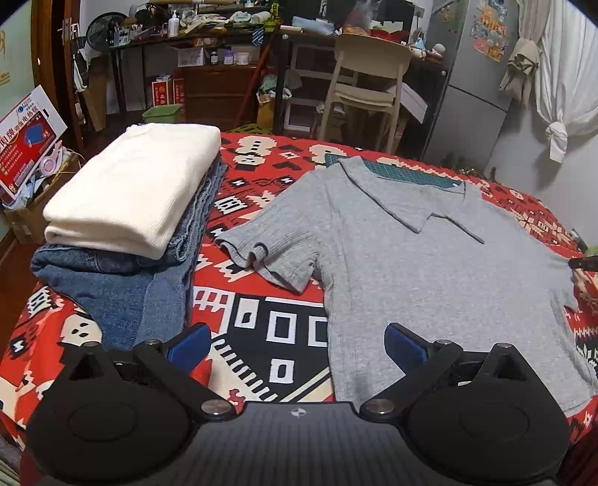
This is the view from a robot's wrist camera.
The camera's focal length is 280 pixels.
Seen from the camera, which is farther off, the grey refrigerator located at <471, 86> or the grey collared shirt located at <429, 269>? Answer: For the grey refrigerator located at <471, 86> versus the grey collared shirt located at <429, 269>, the deeper object is the grey refrigerator.
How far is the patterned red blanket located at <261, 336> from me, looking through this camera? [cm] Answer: From the lens, the patterned red blanket located at <261, 336> is about 21.3 cm away.
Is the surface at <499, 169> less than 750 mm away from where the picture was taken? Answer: no
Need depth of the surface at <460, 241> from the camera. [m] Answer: The camera is separated from the surface at <460, 241> by 0.331 m.
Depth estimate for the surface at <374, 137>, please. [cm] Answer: Measured from the camera, the surface at <374, 137> is 155.0 cm away.
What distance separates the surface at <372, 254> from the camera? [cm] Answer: The camera is separated from the surface at <372, 254> by 28.9 cm.
